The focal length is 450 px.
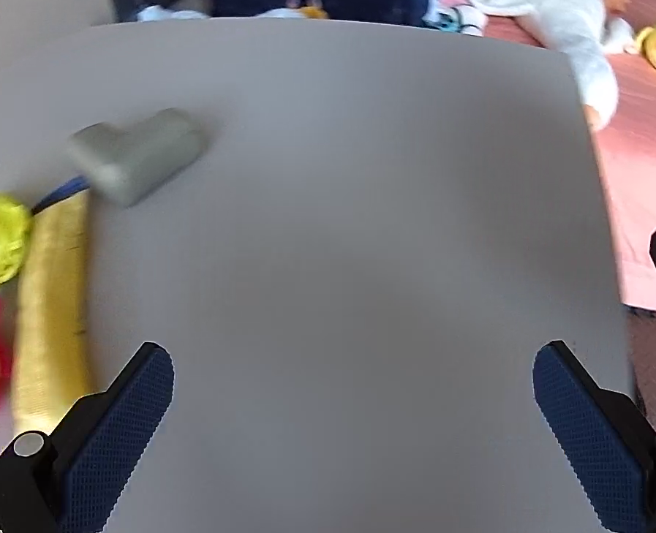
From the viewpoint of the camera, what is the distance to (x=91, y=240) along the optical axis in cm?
22.2

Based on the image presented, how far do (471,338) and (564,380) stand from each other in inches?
3.58

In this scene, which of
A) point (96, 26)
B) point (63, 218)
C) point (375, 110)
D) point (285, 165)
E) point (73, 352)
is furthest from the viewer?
point (96, 26)

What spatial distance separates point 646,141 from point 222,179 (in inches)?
30.57

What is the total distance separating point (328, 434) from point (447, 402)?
0.047m

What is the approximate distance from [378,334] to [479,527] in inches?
3.46

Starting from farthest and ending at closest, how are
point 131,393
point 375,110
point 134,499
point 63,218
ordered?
point 375,110
point 63,218
point 134,499
point 131,393

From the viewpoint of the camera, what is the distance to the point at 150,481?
0.497 ft

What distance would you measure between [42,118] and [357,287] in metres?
0.297

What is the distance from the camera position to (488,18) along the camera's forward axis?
0.883 metres

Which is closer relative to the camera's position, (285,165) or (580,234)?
(580,234)

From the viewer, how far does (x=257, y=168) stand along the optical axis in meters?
0.244

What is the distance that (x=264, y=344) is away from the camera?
18.4cm

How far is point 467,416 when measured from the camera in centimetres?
16.1

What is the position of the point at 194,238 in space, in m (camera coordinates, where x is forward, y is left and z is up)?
(0.218, 0.067, 0.013)

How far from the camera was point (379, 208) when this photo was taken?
0.222 meters

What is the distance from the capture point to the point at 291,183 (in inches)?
9.25

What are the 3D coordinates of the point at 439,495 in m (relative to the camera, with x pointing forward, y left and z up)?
(0.144, -0.039, -0.083)

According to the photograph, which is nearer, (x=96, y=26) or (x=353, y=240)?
(x=353, y=240)

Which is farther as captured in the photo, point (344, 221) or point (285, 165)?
point (285, 165)

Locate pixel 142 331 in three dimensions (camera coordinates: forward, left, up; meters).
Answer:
(0.190, 0.083, -0.030)

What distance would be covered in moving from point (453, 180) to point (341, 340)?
108 millimetres

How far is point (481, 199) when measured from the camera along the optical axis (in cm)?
22.1
